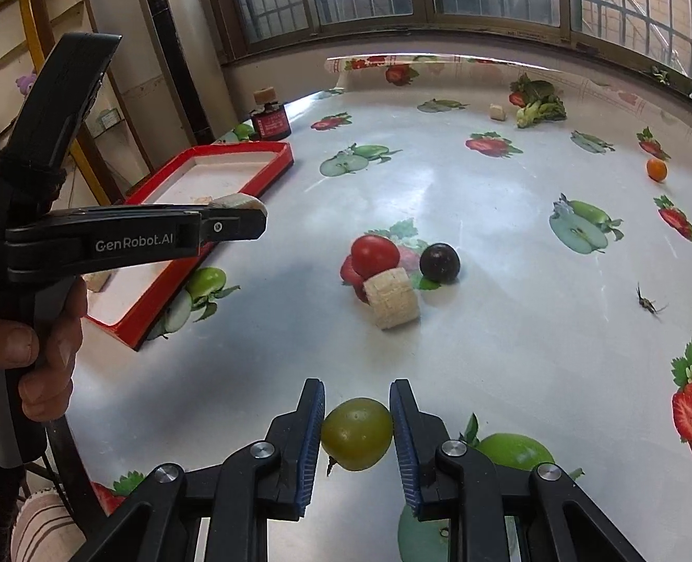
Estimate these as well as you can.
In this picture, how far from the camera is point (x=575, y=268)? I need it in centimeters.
20.6
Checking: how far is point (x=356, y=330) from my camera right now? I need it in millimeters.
205
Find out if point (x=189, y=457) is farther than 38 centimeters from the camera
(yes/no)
No
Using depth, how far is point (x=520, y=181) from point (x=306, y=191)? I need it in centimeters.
23.2
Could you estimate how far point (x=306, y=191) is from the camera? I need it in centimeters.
34.1
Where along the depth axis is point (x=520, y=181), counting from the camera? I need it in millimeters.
294
